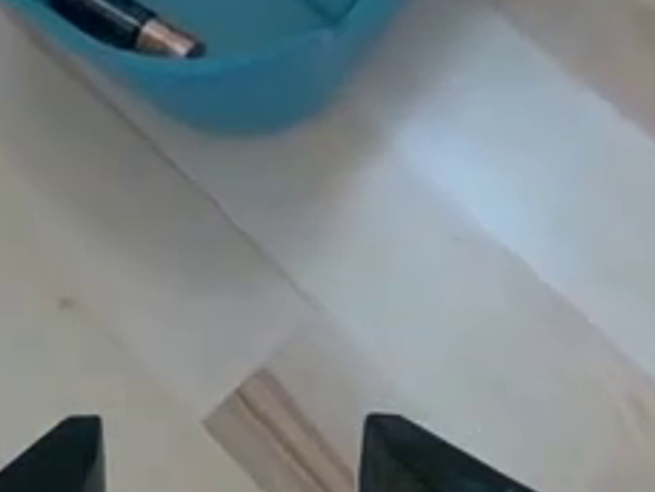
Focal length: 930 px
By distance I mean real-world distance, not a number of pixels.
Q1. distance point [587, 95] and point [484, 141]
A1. About 2.7 cm.

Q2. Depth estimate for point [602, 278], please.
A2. About 24.4 cm.

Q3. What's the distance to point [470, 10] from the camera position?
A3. Depth: 26.4 cm.

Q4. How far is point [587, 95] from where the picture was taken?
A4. It's 25.5 cm away.

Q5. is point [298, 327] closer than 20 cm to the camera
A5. no

